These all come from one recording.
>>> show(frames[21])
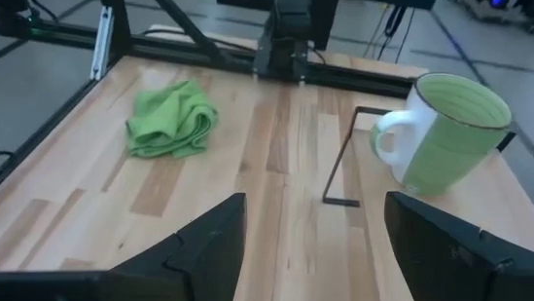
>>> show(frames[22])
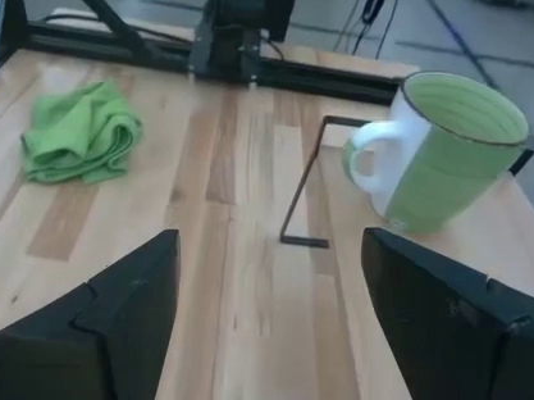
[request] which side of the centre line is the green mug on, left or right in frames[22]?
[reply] right
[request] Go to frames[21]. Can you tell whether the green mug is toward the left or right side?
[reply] right
